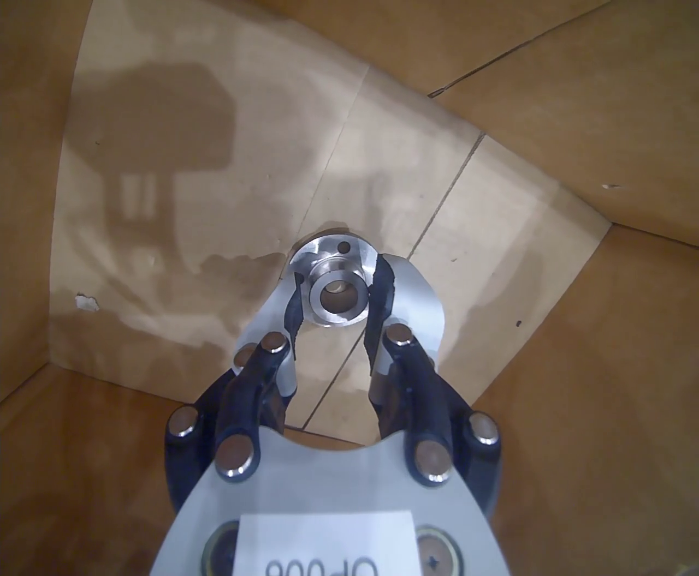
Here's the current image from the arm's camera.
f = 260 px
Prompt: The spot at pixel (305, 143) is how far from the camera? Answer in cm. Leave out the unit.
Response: 12.0

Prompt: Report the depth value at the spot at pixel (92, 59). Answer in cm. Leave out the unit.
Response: 9.8

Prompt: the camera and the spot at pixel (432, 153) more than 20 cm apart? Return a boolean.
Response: False

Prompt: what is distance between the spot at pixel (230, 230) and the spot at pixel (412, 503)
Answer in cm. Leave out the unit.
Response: 12.8

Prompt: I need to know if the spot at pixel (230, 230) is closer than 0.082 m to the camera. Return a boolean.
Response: False

